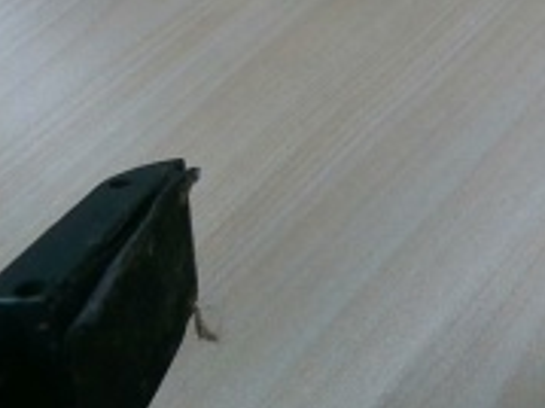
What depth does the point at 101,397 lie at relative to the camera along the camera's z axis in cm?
7.7

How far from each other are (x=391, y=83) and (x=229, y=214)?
5.8 centimetres

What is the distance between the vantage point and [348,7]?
0.205 m

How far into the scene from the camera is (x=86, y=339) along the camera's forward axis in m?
0.074

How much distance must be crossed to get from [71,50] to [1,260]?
3.12 inches

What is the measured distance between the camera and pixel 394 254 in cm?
15.6

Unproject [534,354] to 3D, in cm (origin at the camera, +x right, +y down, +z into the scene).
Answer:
(5.4, 3.2, 13.3)

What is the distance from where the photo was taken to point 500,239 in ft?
0.487

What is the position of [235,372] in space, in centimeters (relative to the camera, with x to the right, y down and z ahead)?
(-0.7, 3.7, 15.5)

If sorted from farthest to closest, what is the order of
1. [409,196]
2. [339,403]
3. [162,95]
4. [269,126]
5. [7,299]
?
[162,95] > [269,126] > [409,196] > [339,403] > [7,299]

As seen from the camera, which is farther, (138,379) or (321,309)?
(321,309)

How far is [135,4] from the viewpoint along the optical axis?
0.240 metres

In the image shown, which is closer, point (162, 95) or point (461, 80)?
point (461, 80)

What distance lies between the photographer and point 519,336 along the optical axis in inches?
5.34

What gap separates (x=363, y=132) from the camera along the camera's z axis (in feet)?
0.584

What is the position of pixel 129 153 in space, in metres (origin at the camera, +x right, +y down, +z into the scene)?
(-0.040, -0.015, 0.202)

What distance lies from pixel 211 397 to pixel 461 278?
0.061 meters

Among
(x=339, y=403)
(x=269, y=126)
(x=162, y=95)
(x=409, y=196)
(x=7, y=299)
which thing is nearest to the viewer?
(x=7, y=299)

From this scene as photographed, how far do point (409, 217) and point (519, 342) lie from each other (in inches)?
1.57

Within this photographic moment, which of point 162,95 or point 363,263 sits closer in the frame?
point 363,263

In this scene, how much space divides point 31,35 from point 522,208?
184mm

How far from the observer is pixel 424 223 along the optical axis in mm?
157

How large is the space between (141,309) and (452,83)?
0.121 m
